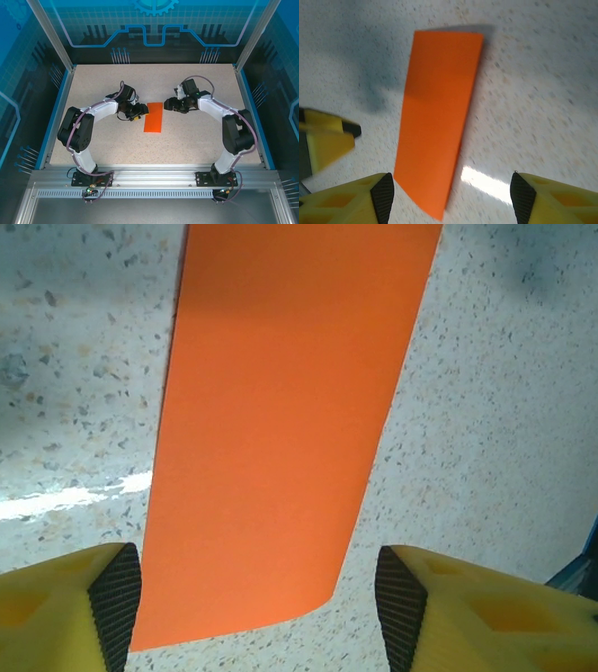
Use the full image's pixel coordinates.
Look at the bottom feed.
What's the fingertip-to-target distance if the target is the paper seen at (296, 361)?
8.4 centimeters.

